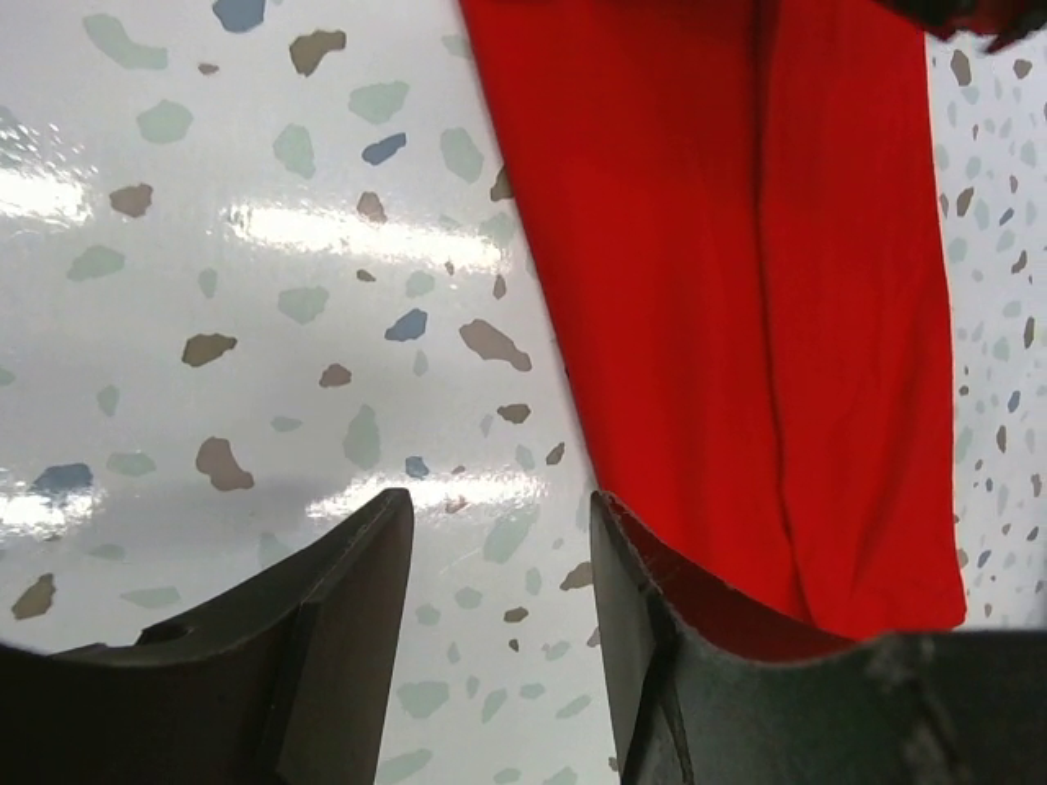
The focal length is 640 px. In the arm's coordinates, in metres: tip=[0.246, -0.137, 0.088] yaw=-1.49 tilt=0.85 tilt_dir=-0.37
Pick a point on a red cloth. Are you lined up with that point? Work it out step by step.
Red cloth: at (736, 295)
Going straight down, the gripper lands at: (402, 447)
Offset right in the picture ≈ 0.147 m
Offset up in the picture ≈ 0.057 m
Picture right, in the arm's axes = (cos(yaw), sin(yaw)) = (cos(-1.49), sin(-1.49)) = (0.081, -0.997)
Picture up, in the arm's axes = (-sin(yaw), cos(yaw)) = (0.997, 0.081)
Move = offset right · picture right + offset up · picture up = 0.147 · (0.081, -0.997) + 0.057 · (0.997, 0.081) = (0.069, -0.142) m
New position = tip + move = (0.246, -0.137) + (0.069, -0.142) = (0.315, -0.279) m
Distance to move = √(0.069² + (-0.142)²) = 0.158 m
Lined up (within 0.02 m)? 0.158 ≥ 0.02, so no
